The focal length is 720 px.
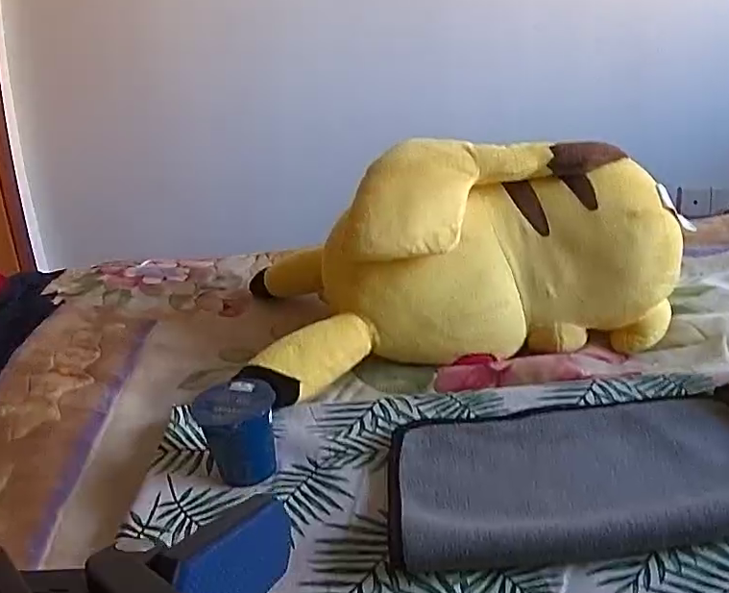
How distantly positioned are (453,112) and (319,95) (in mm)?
321

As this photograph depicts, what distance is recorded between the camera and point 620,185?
69.5 cm

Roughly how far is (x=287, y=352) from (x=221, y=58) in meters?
1.184

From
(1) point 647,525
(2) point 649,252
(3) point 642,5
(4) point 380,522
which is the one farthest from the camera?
(3) point 642,5

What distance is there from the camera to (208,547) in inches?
4.43

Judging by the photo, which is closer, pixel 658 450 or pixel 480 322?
pixel 658 450

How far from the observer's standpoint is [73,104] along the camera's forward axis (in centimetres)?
170.3

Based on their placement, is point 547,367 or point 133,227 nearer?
point 547,367

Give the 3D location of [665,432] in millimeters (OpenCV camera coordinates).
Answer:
(234, 107, 521)

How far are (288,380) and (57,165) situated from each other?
142.6cm

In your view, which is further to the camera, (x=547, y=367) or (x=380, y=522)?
(x=547, y=367)

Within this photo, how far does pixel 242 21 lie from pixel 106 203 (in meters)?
0.588

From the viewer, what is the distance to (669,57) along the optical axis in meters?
1.525

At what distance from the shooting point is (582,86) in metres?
1.581

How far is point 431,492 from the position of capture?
0.496 meters

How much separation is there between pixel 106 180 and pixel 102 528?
1420 mm

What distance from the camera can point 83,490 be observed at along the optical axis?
0.571 m

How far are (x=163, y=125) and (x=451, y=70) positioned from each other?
716 mm

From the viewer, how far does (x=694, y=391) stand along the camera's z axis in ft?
1.925

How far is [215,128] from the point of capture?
1.702 m

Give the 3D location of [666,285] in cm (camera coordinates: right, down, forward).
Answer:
(31.1, -1.3, 69.8)

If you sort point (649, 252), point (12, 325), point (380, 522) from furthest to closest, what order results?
1. point (12, 325)
2. point (649, 252)
3. point (380, 522)

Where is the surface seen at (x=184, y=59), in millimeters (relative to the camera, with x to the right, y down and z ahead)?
(-454, -568, 1639)
